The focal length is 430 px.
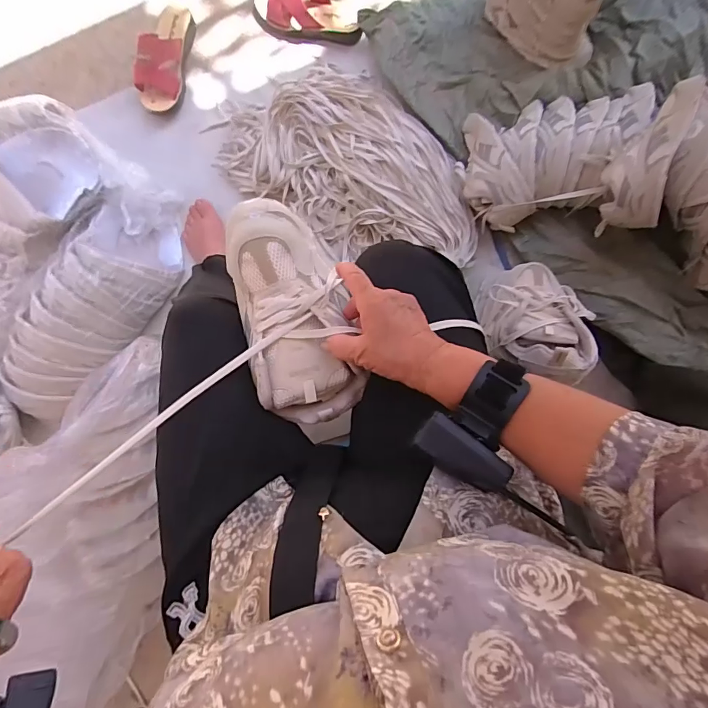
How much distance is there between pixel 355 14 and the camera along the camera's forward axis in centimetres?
84.6

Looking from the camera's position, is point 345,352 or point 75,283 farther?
point 75,283

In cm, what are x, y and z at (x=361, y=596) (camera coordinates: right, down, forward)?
(0.3, 11.6, 20.6)

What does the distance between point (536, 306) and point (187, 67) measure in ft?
2.812

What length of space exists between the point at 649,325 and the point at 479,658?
2.456 ft

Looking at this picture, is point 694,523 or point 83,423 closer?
point 694,523

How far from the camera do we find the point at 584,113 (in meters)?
0.752

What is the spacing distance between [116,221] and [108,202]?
3.3cm

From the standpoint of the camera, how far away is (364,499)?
0.320m

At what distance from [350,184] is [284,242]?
40.5 centimetres

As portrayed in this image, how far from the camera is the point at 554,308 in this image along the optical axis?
0.588 meters

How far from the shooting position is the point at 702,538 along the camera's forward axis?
22.4 centimetres

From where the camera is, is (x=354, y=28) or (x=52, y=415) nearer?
(x=52, y=415)

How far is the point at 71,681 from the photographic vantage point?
688 mm

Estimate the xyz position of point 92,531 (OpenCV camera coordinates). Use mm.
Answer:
(-413, 280, 679)

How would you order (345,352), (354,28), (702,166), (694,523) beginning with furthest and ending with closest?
(354,28) → (702,166) → (345,352) → (694,523)

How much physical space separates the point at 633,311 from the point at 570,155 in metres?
0.287

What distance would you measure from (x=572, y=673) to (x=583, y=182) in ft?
2.523

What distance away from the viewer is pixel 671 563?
23.1 cm

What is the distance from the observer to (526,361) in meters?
0.565

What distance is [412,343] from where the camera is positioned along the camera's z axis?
0.346 metres

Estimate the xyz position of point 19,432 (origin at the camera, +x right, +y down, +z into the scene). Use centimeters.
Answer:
(-57.9, 13.6, 74.5)

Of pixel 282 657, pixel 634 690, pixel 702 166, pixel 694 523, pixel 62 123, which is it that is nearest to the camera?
pixel 634 690
